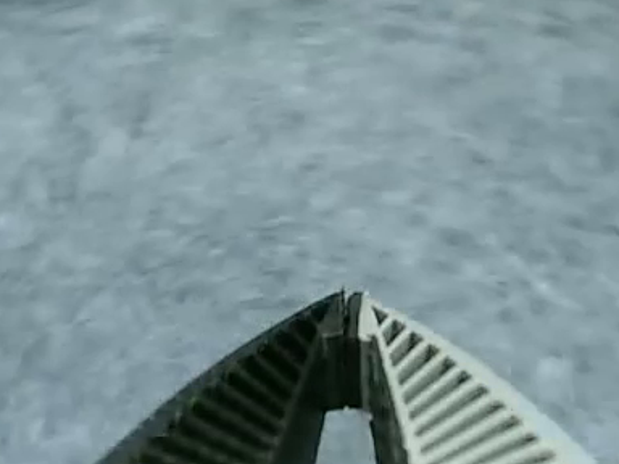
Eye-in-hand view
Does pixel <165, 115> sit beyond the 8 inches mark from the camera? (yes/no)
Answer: No
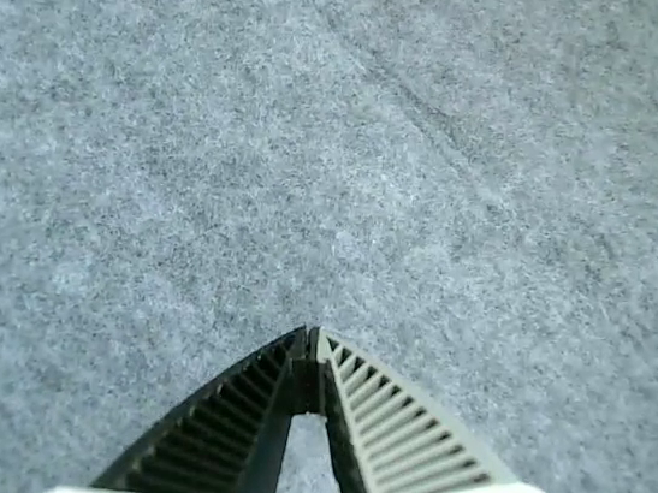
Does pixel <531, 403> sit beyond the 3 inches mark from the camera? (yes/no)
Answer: Yes
